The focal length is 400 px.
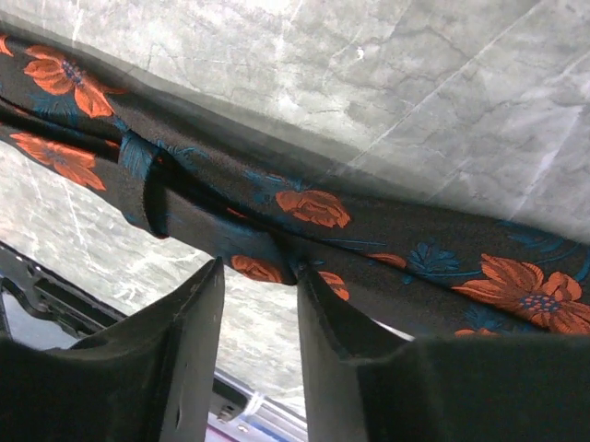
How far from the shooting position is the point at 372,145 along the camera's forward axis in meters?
0.111

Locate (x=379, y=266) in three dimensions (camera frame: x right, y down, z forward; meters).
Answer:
(0.028, 0.015, 0.136)

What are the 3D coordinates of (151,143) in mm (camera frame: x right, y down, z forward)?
(-45, -24, 123)

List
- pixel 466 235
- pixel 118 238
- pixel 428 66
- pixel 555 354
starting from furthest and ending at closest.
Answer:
pixel 118 238 → pixel 466 235 → pixel 428 66 → pixel 555 354

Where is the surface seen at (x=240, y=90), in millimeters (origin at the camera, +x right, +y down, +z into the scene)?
(-16, -38, 115)

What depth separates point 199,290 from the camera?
0.359 feet

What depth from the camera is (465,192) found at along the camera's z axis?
111 millimetres

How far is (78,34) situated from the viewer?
0.401 feet

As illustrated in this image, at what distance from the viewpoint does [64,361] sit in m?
0.041

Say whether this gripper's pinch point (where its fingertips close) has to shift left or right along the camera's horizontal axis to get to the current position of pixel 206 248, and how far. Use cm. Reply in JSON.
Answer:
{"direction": "left", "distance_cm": 2.0}

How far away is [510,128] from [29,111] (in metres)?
0.162

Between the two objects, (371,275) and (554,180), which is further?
(371,275)

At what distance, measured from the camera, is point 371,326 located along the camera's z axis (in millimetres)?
87

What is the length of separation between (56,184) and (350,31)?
173mm

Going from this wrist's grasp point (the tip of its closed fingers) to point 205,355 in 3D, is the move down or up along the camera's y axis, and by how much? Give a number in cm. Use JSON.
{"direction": "down", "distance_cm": 2.2}

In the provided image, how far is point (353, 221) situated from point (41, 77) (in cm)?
11.7

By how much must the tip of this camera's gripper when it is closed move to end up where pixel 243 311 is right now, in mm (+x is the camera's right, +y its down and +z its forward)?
(-14, 31, 67)

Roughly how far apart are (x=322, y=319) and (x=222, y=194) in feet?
0.196

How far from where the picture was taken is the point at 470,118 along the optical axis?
9.6cm

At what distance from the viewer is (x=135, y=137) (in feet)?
0.403

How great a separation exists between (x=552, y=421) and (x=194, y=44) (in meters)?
0.112

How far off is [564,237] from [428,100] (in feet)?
0.174

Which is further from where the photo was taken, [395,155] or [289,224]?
[289,224]

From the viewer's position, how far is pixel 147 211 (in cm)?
13.5

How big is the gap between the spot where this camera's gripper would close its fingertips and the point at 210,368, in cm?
3.9

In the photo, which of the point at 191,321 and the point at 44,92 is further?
the point at 44,92

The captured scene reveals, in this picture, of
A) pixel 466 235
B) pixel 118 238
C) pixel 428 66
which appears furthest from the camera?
pixel 118 238
